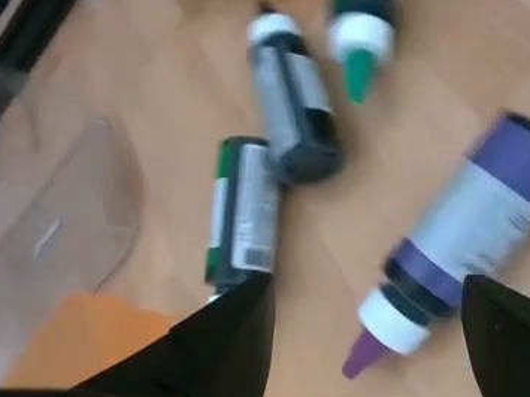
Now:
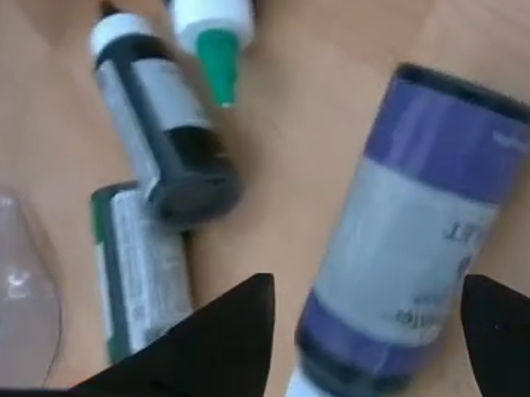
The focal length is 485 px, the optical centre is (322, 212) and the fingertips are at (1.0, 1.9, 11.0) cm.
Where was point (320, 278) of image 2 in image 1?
[414, 230]
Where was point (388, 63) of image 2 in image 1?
[488, 107]
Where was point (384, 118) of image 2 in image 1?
[490, 139]
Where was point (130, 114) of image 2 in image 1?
[283, 90]
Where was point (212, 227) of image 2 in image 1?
[306, 190]
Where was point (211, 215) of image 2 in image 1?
[312, 180]
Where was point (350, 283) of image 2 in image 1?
[438, 236]
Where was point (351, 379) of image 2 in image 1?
[418, 300]
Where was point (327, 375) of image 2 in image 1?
[402, 293]
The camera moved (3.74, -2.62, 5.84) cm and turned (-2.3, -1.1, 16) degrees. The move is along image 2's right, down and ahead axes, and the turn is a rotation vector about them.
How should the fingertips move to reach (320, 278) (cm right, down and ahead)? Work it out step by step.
Same point in image 1: (414, 230)
Lens distortion: small
With the camera's turn undone = (414, 230) rotated by (2.3, 1.1, -16) degrees = (422, 183)
Shift in x = 422 - 320 = 102 px
Pixels from centre = 422 - 322 = 100 px
Depth = (focal length · move right - pixels from centre · move ahead) / shift = (485 · 3.74 - 100 · 5.84) / 102 = (1813.9 - 584) / 102 = 1229.9 / 102 = 12.1 cm
Right of the camera = (x - centre x) · depth / focal length = (320 - 322) · 12.1 / 485 = 0.0 cm
Down from the camera = (y - centre y) · depth / focal length = (278 - 212) · 12.1 / 485 = 1.6 cm
Offset = (right, down, depth) - fingertips = (0.0, 1.6, 12.1) - (1.0, 1.9, 11.0) = (-1.0, -0.3, 1.1) cm
Is that point where the fingertips would close? maybe
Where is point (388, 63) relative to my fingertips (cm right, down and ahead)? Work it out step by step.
Same point in image 1: (488, 107)
Lens distortion: small
With the camera's turn undone = (488, 107) rotated by (2.3, 1.1, -16) degrees = (461, 42)
Shift in x = 461 - 388 = 73 px
Pixels from centre = 461 - 322 = 139 px
Depth = (focal length · move right - pixels from centre · move ahead) / shift = (485 · 3.74 - 139 · 5.84) / 73 = (1813.9 - 811.76) / 73 = 1002.14 / 73 = 13.7 cm
Right of the camera = (x - centre x) · depth / focal length = (388 - 322) · 13.7 / 485 = 1.9 cm
Down from the camera = (y - centre y) · depth / focal length = (63 - 212) · 13.7 / 485 = -4.2 cm
Offset = (right, down, depth) - fingertips = (1.9, -4.2, 13.7) - (1.0, 1.9, 11.0) = (0.9, -6.1, 2.7) cm
Is that point where the fingertips would close? no
